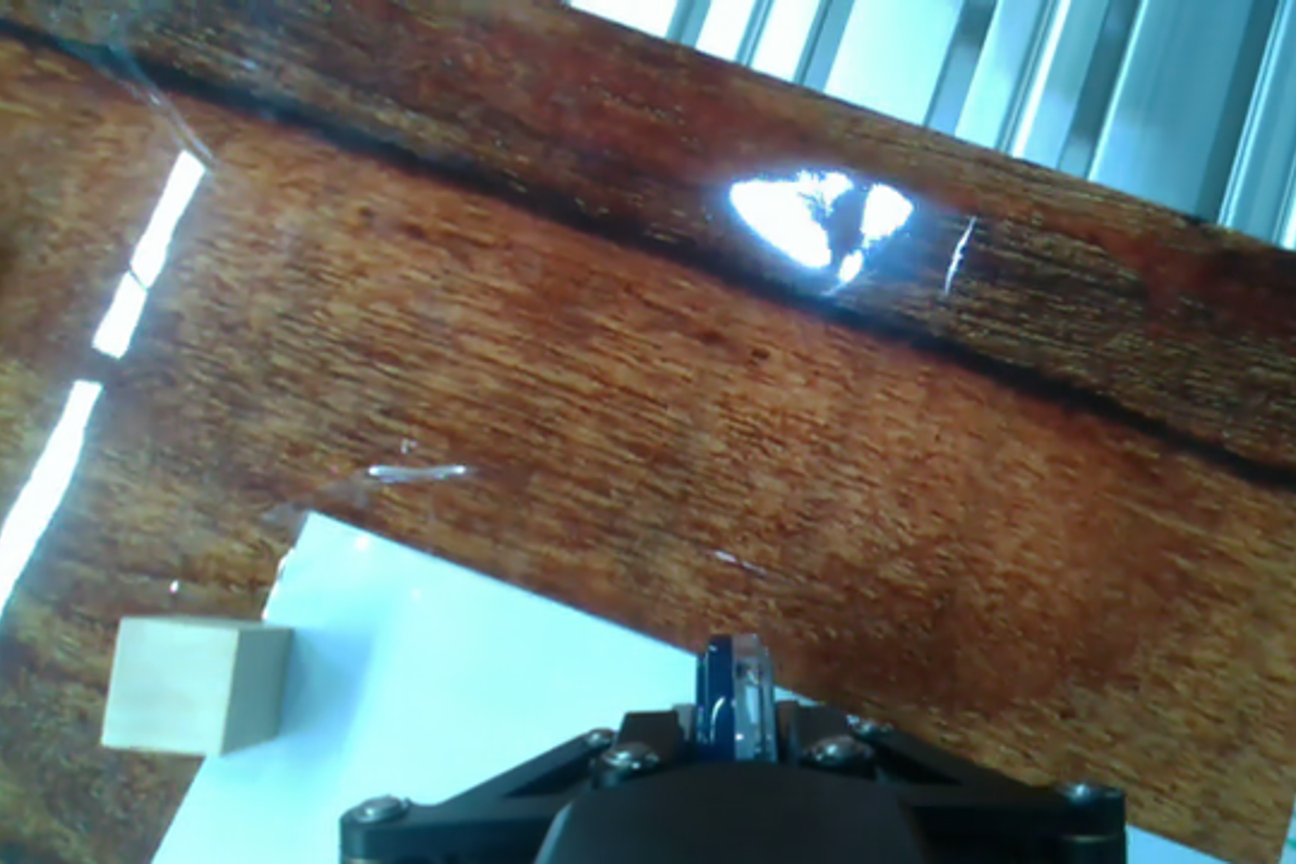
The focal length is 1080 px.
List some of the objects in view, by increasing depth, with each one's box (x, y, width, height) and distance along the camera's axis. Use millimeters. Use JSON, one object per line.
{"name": "beige cube block", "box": [101, 617, 189, 139], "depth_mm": 258}
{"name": "white paper sheet", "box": [156, 516, 538, 348], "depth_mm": 287}

